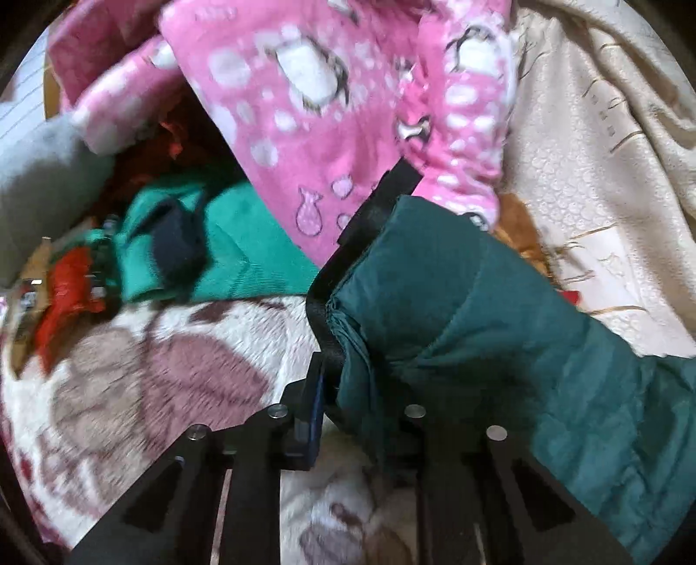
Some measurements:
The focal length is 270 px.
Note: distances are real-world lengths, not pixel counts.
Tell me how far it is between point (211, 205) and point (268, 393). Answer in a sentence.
I get 11.3 cm.
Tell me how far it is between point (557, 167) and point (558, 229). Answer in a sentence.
I get 6.9 cm.
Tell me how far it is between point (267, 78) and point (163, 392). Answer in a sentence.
I get 15.7 cm.
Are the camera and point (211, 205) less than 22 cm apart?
Yep.
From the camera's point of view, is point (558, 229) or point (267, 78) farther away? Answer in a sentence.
Point (558, 229) is deeper.
